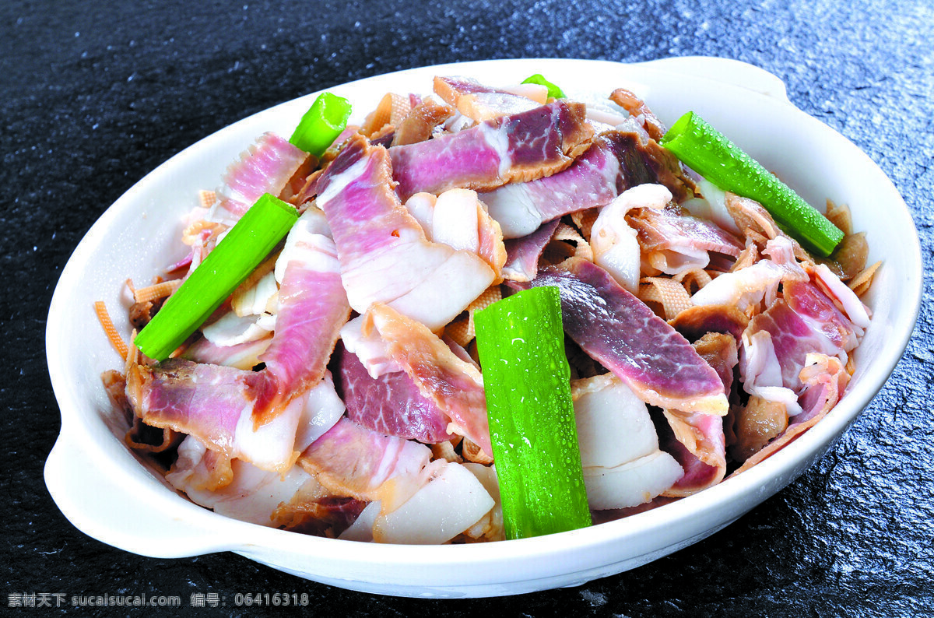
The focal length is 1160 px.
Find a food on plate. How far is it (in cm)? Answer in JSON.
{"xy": [482, 317], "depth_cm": 30.6}
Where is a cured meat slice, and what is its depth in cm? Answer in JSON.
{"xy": [303, 314], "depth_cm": 32.3}
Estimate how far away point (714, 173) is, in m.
0.36
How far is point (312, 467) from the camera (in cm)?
32.0
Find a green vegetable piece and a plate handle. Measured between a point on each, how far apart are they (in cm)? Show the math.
Green vegetable piece: at (531, 413), depth ≈ 29.5 cm
Plate handle: at (129, 508), depth ≈ 30.0 cm
Gap across the image ≈ 10.7 cm
Depth gap = 30.0 - 29.5 = 0.5 cm
Distance = √(gap across the image² + depth gap²) = √(10.7² + 0.5²) = 10.7 cm
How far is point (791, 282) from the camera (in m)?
0.33
